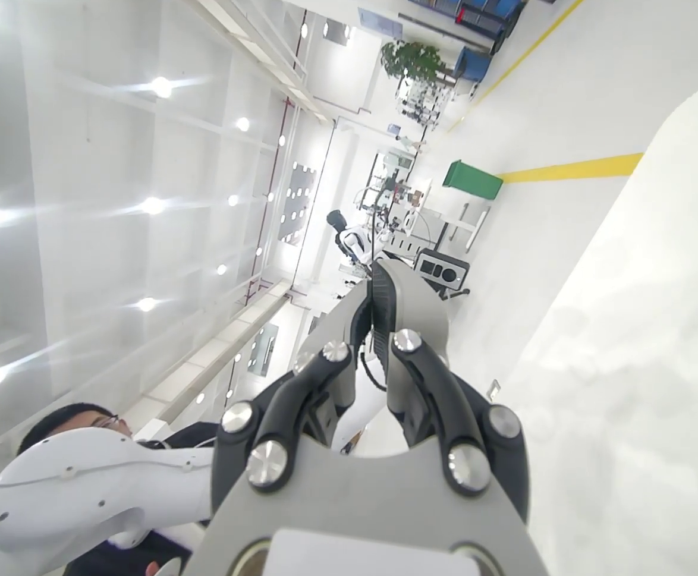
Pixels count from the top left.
### So how far away from us is pixel (351,128) in this picture? Answer in a sentence.
Measured from the camera, pixel (351,128) is 6.59 m away.

### Camera-to-pixel (551,177) range? Answer in a sentence.
Pixel (551,177) sits 1.59 m from the camera.

### Of pixel (169,334) and pixel (241,286), is the latter farther from the camera? Answer yes or no.
yes

### Between pixel (431,91) and pixel (374,147), which is further from where the shot was taken? Answer in a sentence.
Between pixel (374,147) and pixel (431,91), the object deeper in the scene is pixel (374,147).

### How far is pixel (309,25) away from pixel (374,147)? Answer in a sentence.
Pixel (309,25) and pixel (374,147) sit about 2.80 m from each other.

### Estimate the camera's range to pixel (309,25). Answer in a sentence.
In this image, the depth of pixel (309,25) is roughly 5.66 m.

